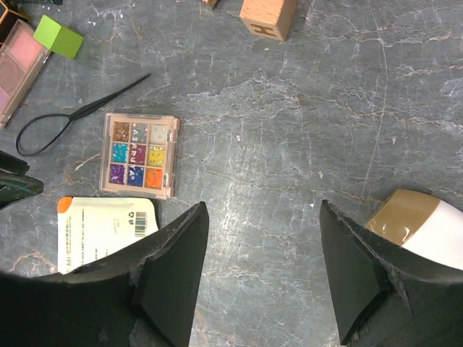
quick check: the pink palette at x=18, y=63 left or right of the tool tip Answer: left
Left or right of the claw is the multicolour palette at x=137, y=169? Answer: left
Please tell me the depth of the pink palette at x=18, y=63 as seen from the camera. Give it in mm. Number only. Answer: 311
